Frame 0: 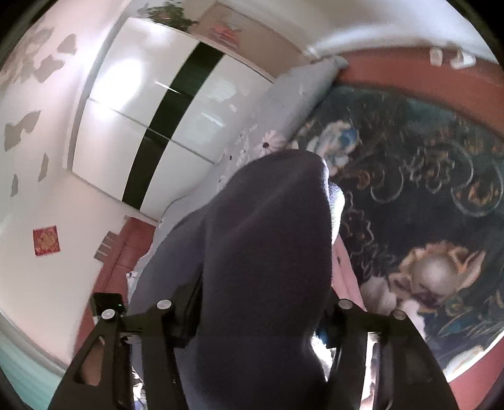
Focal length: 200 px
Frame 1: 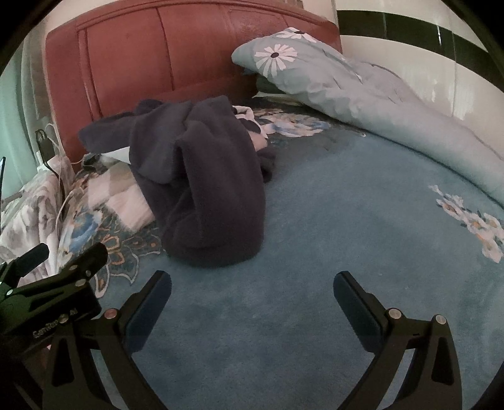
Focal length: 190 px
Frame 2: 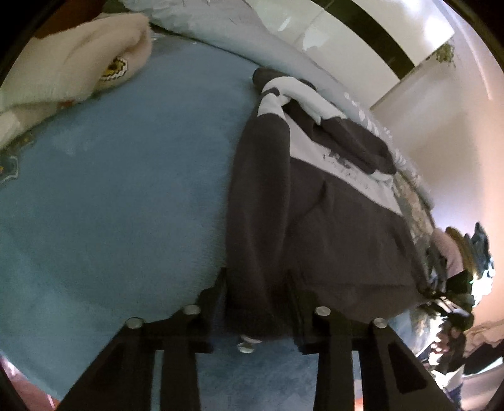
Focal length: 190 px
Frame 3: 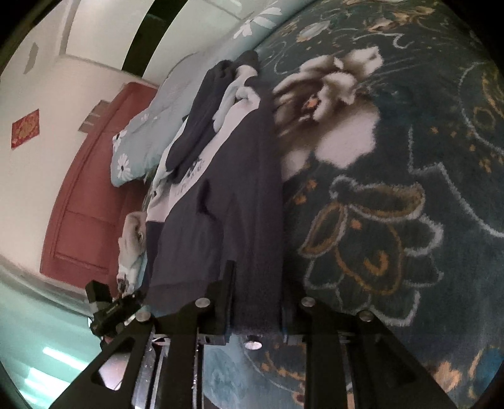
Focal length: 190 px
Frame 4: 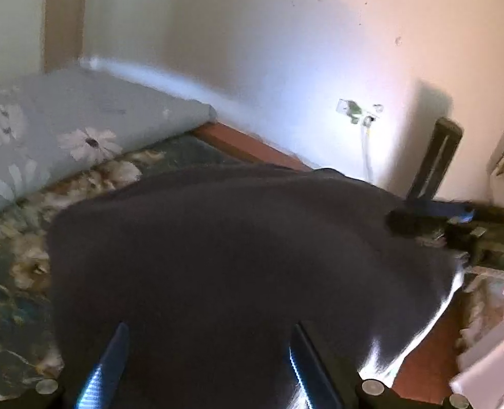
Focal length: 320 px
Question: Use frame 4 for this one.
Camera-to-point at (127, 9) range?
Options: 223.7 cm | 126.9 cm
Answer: 223.7 cm

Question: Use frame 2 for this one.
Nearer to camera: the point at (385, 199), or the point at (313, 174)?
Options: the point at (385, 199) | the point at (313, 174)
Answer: the point at (313, 174)

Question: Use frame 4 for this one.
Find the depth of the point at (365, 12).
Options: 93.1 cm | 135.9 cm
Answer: 135.9 cm

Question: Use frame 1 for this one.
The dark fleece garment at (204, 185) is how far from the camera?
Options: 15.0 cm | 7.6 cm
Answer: 15.0 cm

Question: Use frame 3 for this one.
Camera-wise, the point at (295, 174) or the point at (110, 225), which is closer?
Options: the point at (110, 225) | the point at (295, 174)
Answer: the point at (295, 174)

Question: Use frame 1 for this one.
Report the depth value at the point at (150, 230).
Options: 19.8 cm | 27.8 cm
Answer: 19.8 cm

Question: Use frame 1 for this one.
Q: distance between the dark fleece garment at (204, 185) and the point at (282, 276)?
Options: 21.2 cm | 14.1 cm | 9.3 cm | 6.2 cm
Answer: 9.3 cm

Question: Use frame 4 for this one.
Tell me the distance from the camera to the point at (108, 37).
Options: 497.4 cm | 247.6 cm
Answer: 247.6 cm

